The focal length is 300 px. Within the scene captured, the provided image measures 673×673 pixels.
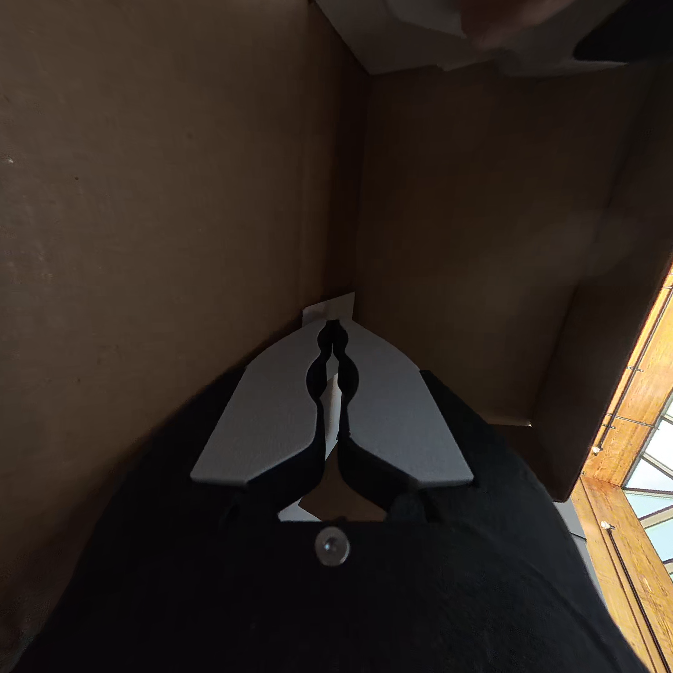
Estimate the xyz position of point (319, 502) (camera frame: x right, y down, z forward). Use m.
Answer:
(-0.010, 0.091, 0.161)

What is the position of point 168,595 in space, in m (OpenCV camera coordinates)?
(-0.025, 0.039, 0.043)

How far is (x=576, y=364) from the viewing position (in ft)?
0.35

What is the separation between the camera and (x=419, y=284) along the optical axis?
15.1 cm

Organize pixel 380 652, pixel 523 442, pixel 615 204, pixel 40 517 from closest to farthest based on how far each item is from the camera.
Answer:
1. pixel 380 652
2. pixel 40 517
3. pixel 615 204
4. pixel 523 442

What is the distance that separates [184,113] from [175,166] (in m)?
0.01

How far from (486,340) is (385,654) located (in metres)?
0.12

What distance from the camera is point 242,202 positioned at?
88mm

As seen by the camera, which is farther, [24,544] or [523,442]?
[523,442]

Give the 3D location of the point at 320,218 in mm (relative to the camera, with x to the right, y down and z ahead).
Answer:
(-7, -51, 129)

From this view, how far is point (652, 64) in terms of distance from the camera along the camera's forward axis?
0.298 ft

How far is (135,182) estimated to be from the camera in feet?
0.20

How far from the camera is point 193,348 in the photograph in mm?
85

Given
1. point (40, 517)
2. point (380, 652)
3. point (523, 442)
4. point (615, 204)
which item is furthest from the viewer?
point (523, 442)

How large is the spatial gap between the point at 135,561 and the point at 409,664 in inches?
1.81

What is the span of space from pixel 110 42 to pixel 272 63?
0.05 meters

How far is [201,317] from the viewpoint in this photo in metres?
0.09

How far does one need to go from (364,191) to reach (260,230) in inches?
3.10

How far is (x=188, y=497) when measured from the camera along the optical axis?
6.0 cm

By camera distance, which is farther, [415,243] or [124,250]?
[415,243]

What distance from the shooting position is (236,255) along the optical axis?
91 mm

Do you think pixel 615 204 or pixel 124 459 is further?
pixel 615 204

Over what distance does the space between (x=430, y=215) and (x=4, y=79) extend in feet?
0.44
